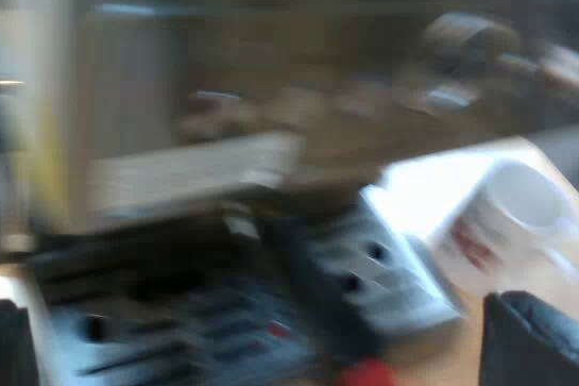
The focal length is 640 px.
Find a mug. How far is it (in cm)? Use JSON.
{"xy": [492, 257], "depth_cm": 52.6}
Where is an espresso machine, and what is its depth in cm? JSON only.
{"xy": [214, 81], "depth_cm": 19.0}
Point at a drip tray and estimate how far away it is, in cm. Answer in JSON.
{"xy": [173, 326], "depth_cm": 39.5}
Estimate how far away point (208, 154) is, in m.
0.21
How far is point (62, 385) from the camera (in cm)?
35.3
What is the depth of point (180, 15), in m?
0.17
